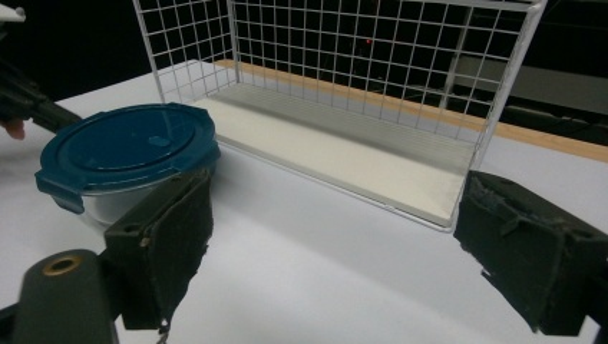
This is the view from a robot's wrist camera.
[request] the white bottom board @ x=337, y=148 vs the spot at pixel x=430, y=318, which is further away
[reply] white bottom board @ x=337, y=148
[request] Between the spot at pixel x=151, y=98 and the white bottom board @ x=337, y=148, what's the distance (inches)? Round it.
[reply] 14
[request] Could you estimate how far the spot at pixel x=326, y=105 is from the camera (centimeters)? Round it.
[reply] 48
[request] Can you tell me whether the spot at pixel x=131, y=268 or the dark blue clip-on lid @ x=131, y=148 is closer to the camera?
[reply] spot at pixel x=131, y=268
